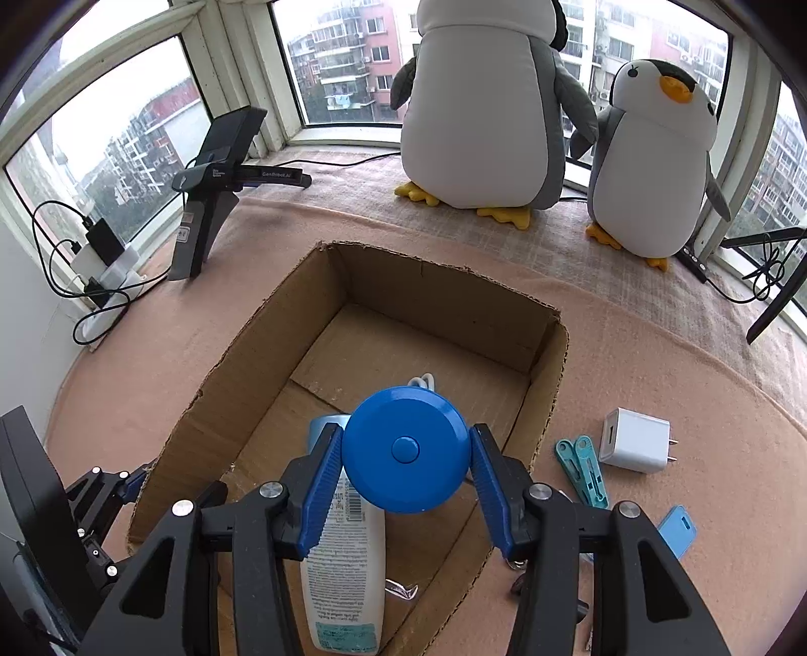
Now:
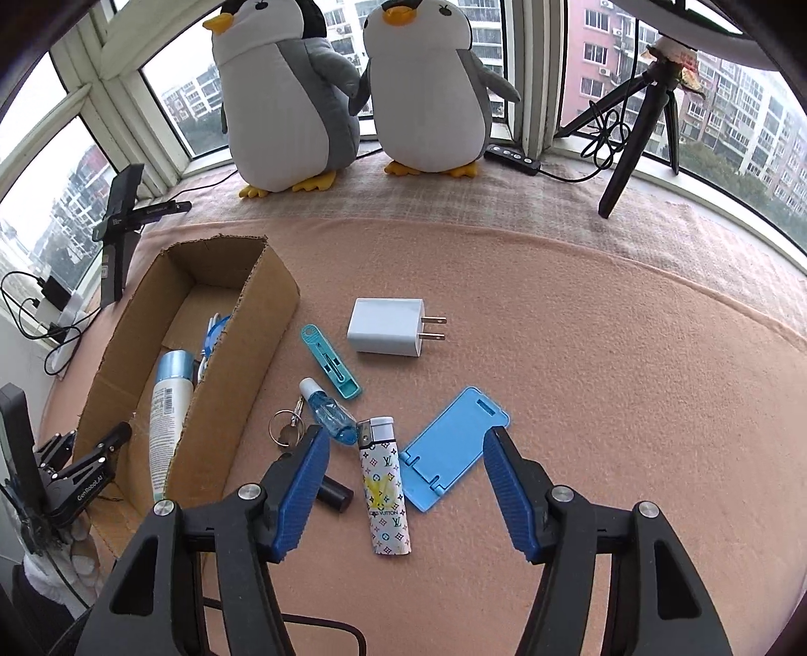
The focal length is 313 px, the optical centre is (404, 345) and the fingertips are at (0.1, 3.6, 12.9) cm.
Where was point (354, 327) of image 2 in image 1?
[619, 442]
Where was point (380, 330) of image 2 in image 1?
[641, 451]
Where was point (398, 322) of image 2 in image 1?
[652, 442]
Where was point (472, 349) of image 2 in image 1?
[681, 469]
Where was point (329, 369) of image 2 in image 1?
[591, 486]
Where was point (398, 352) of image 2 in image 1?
[643, 471]
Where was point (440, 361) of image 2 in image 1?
[661, 479]
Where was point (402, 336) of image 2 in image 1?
[655, 458]
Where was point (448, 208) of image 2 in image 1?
[654, 305]
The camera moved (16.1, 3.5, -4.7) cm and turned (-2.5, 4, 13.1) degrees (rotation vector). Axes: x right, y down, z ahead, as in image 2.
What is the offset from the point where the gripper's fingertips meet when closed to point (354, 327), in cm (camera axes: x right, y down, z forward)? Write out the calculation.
In image 1: (619, 442)
Lens distortion: too large to triangulate
Estimated depth ~ 20.4 cm
Right of the camera = (x - centre x) * depth / focal length = (354 - 404) * 20.4 / 313 = -3.3 cm
Down from the camera = (y - centre y) * depth / focal length = (327 - 345) * 20.4 / 313 = -1.2 cm
Offset = (right, down, depth) - fingertips = (-3.3, -1.2, 20.4) - (0.1, 3.6, 12.9) = (-3.4, -4.8, 7.5) cm
Would the fingertips close on that exact spot? no
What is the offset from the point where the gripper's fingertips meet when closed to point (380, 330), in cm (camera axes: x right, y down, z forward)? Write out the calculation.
In image 1: (641, 451)
Lens distortion: too large to triangulate
Estimated depth ~ 20.1 cm
Right of the camera = (x - centre x) * depth / focal length = (380 - 404) * 20.1 / 313 = -1.5 cm
Down from the camera = (y - centre y) * depth / focal length = (330 - 345) * 20.1 / 313 = -1.0 cm
Offset = (right, down, depth) - fingertips = (-1.5, -1.0, 20.1) - (0.1, 3.6, 12.9) = (-1.6, -4.6, 7.2) cm
Would the fingertips close on that exact spot? no
